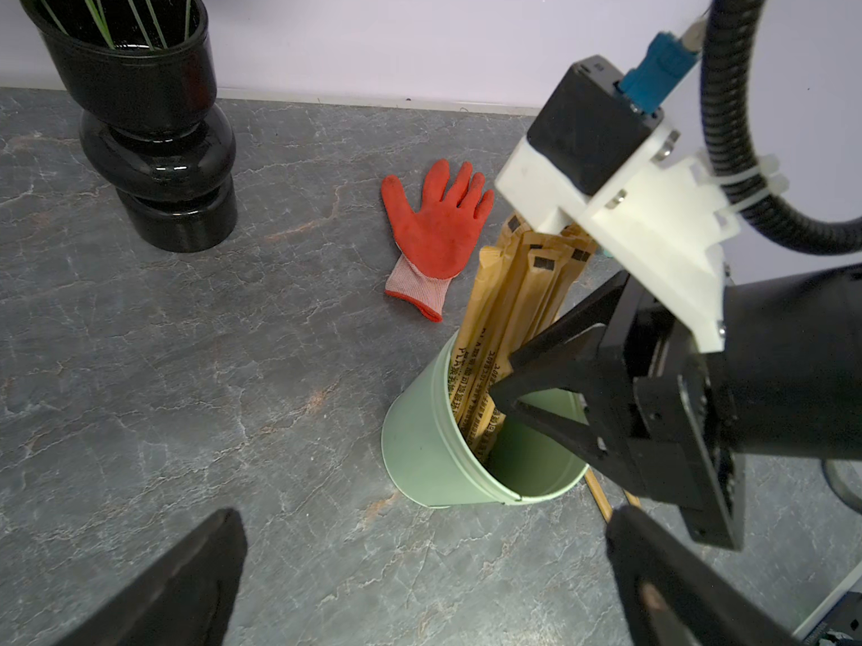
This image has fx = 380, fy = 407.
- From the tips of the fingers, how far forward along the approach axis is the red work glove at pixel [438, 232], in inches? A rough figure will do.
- 15 in
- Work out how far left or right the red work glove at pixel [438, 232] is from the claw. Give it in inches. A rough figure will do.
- 1 in to the right
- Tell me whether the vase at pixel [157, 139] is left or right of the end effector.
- left
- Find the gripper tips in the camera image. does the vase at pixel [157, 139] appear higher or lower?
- higher
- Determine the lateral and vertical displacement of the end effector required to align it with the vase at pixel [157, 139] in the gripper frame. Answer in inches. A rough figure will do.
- 7 in to the left, then 3 in up
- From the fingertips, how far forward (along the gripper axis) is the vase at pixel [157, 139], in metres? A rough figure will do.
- 0.23 m
